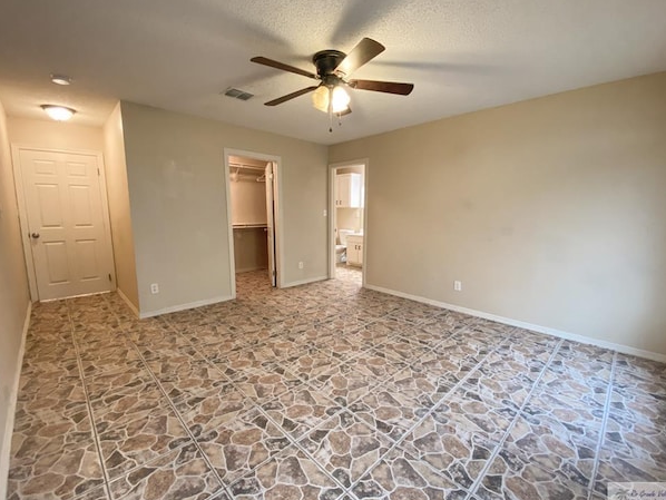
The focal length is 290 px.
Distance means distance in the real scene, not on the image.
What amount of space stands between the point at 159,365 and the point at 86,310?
2.26m

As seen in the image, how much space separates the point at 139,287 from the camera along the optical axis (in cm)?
354

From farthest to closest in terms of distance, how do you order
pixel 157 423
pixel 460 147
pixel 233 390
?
pixel 460 147 > pixel 233 390 > pixel 157 423

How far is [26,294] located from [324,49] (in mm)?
4751

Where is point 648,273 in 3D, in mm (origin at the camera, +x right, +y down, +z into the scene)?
(2857, 214, 2630)

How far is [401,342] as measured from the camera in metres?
3.01

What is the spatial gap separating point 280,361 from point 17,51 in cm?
317

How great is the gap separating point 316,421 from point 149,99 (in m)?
3.60

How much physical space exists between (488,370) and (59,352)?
396 cm

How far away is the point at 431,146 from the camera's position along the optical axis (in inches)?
156

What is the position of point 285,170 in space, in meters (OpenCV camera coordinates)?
(-0.77, -1.29, 4.82)

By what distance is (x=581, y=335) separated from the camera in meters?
3.01

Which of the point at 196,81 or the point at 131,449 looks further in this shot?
the point at 196,81

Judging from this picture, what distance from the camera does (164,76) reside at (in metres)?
2.64

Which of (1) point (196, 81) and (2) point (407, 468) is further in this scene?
(1) point (196, 81)

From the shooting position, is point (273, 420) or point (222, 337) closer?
point (273, 420)

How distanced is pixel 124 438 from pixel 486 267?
378 centimetres

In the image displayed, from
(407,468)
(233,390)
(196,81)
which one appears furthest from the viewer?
(196,81)

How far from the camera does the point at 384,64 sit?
7.93ft

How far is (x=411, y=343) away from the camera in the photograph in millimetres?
2983

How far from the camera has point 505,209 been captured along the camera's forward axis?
340 centimetres

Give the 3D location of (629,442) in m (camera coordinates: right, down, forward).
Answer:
(1.77, 1.15, 1.72)

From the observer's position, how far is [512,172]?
3.30 m
